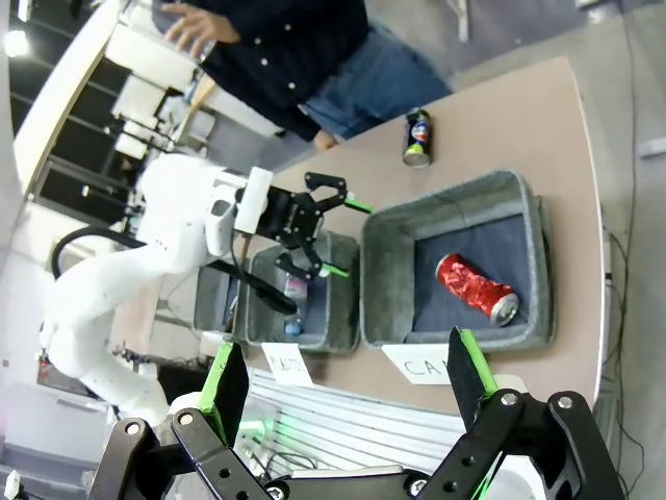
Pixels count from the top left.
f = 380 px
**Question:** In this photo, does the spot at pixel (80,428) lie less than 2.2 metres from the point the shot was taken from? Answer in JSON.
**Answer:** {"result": false}

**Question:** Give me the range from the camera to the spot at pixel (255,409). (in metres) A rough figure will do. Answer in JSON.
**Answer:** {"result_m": 1.07}

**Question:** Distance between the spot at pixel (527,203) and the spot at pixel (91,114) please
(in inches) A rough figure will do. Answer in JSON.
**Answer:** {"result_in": 236}

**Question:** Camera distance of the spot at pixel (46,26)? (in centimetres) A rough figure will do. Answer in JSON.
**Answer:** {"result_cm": 338}

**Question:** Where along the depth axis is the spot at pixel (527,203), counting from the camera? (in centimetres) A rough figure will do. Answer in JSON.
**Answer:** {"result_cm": 41}

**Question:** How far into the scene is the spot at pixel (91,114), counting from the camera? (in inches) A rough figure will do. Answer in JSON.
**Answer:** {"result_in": 178}

